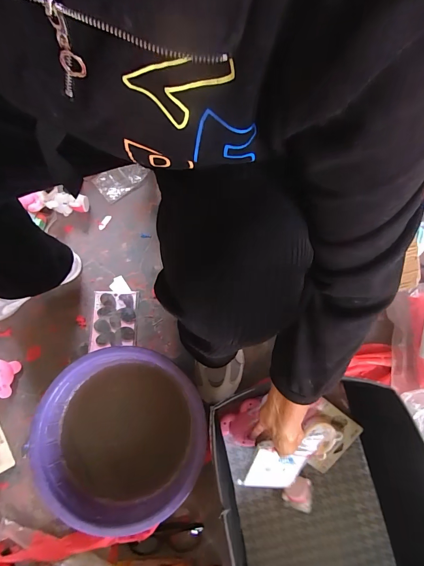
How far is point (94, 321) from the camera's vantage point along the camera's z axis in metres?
0.659

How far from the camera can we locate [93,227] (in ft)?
2.403

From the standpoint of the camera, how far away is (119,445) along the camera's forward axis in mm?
576

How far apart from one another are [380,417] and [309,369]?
0.894ft

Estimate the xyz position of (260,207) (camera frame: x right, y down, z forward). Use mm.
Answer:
(39, -59, 245)

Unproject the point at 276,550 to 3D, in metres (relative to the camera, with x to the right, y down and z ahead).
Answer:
(0.122, 0.509, 0.542)

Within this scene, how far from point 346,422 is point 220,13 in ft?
2.051

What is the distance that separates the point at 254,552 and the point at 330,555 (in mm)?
142

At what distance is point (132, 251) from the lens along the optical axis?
0.711 meters

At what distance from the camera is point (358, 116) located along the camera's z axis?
0.479ft

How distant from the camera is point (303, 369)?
326mm

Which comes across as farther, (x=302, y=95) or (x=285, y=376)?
(x=285, y=376)

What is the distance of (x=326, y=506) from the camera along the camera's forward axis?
21.91 inches

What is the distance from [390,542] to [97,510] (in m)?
0.542

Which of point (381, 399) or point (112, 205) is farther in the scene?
point (112, 205)

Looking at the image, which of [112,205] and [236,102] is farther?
[112,205]

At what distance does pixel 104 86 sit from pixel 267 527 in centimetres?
70.7

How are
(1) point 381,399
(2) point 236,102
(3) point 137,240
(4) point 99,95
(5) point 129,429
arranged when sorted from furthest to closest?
(3) point 137,240 > (5) point 129,429 > (1) point 381,399 > (4) point 99,95 > (2) point 236,102

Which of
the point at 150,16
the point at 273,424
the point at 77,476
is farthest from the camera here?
the point at 77,476

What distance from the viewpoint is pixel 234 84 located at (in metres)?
0.174

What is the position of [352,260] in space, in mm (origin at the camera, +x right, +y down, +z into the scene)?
(110, -17, 237)

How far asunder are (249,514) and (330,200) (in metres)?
0.606

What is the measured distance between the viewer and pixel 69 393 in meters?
0.561
